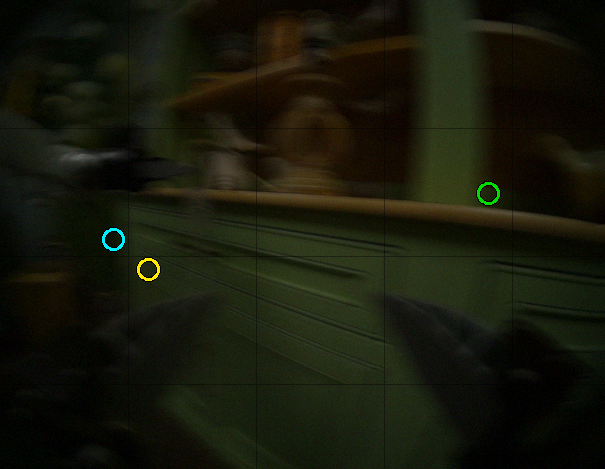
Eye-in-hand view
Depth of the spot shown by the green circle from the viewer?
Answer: 53.4 cm
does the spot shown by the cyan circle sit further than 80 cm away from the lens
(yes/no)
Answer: yes
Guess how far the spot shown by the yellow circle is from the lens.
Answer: 64.6 cm
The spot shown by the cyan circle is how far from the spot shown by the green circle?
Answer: 153.9 cm
